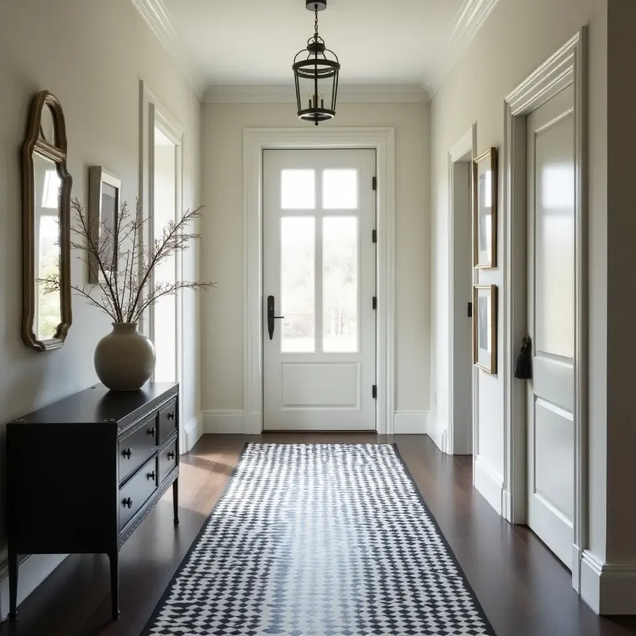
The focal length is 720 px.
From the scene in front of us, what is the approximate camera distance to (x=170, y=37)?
4629 mm

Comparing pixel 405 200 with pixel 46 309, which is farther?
pixel 405 200

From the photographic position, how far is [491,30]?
4.02 m

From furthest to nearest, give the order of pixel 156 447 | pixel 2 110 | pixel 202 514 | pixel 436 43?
pixel 436 43 → pixel 202 514 → pixel 156 447 → pixel 2 110

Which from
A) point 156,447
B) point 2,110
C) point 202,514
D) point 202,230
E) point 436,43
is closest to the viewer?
point 2,110

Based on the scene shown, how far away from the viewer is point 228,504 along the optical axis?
3973mm

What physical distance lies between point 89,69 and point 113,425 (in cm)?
172

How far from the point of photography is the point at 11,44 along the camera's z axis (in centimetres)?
249

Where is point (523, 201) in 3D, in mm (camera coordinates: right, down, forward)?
(1025, -580, 3576)

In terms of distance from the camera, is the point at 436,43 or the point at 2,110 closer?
the point at 2,110

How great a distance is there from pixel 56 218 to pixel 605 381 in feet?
7.20

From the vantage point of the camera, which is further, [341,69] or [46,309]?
[341,69]

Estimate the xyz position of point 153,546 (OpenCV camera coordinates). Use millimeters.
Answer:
(-754, 1050, 3295)

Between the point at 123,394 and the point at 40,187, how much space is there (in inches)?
36.9

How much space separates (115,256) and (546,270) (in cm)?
195

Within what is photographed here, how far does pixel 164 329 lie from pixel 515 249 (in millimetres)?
2596

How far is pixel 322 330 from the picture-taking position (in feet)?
19.8

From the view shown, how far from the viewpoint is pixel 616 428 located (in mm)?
2551

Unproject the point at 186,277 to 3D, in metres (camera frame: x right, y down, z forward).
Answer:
(-0.97, -0.30, 5.31)

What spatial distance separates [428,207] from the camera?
234 inches

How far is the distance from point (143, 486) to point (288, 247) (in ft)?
11.1

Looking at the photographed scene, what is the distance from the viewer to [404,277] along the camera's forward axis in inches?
234

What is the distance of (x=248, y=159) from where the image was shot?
5.92m
